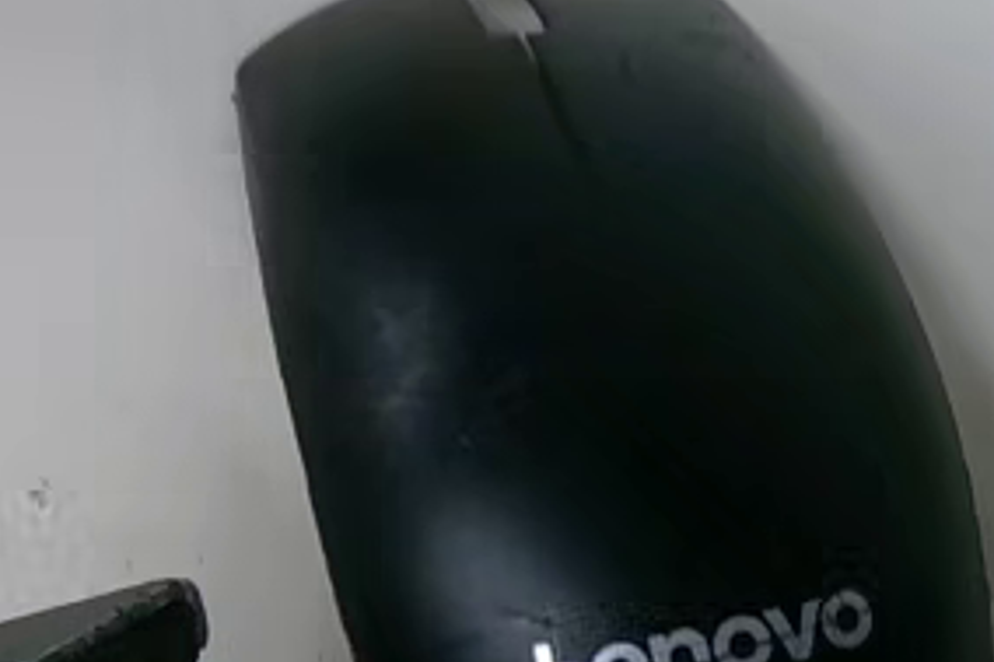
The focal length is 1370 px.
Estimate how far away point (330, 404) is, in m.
0.120
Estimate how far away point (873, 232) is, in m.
0.132
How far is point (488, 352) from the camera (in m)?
0.115
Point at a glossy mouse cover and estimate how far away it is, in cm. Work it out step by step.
Position in the image: (638, 485)
Opposite edges: (332, 564), (950, 412)
Apparent span = sqrt((950 - 332)**2 + (564 - 412)**2) = 636 px
Real span ~ 5.5 cm
Distance = focal length * real span / apparent span = 1370 * 5.5 / 636 = 11.8 cm
